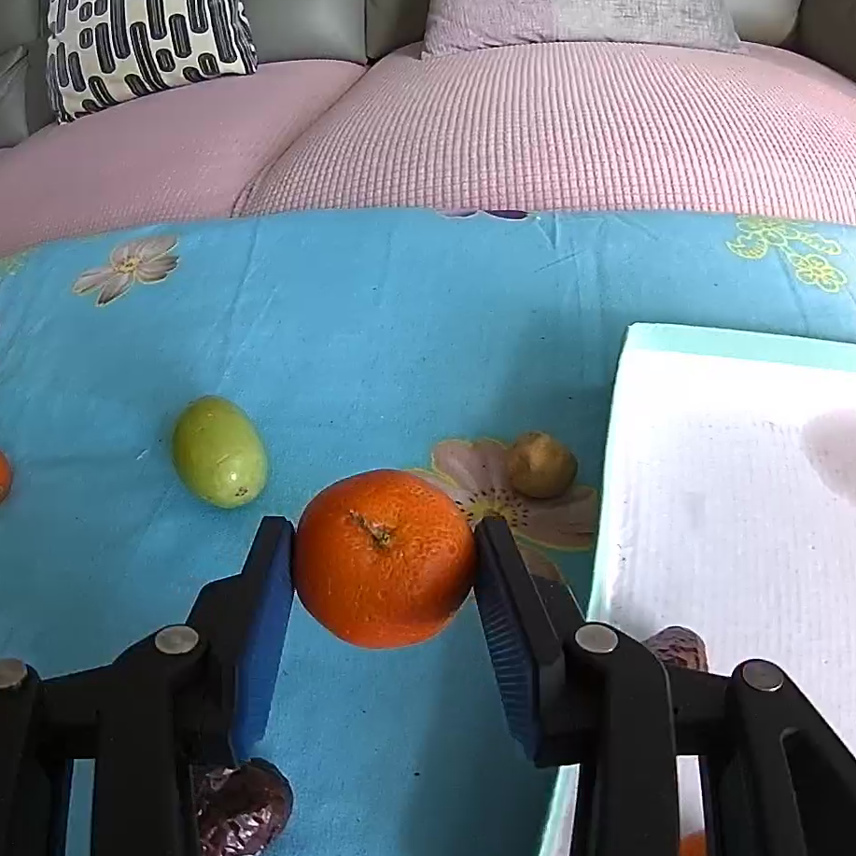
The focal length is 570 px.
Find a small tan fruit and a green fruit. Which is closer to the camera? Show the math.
Small tan fruit: at (539, 466), depth: about 19.7 cm
Green fruit: at (217, 444), depth: about 21.8 cm
Comparison: 19.7 < 21.8
Closer: small tan fruit
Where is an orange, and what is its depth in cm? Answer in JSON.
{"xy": [383, 554], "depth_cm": 10.6}
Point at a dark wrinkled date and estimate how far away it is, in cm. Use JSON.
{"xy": [243, 806], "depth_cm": 11.9}
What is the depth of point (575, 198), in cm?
36.1
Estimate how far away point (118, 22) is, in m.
0.697
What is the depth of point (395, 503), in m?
0.112
